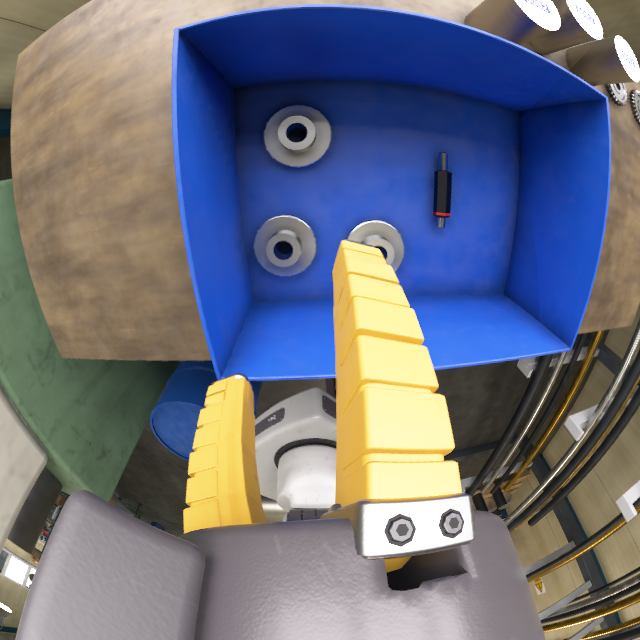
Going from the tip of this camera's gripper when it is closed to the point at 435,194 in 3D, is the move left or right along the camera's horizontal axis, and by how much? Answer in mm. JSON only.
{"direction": "right", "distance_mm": 144}

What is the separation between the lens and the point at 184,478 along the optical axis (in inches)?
84.78

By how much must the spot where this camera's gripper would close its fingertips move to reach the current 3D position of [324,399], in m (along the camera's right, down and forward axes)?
(0.005, 0.115, 0.334)

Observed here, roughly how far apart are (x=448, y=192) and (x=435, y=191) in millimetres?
17

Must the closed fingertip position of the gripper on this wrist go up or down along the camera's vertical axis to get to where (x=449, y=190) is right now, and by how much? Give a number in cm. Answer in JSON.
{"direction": "up", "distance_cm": 18.5}

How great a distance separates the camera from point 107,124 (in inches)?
9.77

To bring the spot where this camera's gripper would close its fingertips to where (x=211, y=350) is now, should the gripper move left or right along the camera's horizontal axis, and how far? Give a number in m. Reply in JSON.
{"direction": "left", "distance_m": 0.094}

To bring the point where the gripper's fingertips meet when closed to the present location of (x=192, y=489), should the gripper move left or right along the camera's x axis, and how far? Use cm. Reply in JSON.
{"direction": "left", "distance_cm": 4.8}

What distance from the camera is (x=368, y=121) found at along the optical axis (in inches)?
10.85

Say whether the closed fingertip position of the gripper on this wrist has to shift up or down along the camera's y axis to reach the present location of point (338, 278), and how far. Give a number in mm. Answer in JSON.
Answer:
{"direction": "up", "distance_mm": 37}

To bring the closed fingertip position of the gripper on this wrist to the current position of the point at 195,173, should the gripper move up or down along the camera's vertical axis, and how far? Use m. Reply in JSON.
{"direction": "up", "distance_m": 0.137}

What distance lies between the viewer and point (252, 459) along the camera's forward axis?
0.332ft

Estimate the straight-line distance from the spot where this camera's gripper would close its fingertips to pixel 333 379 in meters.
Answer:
0.852

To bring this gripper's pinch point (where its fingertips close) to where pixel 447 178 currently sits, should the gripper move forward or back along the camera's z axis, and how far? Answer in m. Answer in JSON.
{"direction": "forward", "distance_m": 0.150}

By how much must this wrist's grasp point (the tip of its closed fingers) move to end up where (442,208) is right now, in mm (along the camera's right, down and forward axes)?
(151, -162, 170)

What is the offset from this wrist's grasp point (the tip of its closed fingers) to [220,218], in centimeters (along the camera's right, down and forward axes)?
(-9.9, -12.1, 10.9)

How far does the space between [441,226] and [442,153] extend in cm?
9.6

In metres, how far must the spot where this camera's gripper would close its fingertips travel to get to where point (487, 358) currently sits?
0.196

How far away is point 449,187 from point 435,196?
0.022 metres

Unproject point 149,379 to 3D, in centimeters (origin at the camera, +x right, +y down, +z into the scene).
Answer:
(-72.4, 25.3, 101.8)
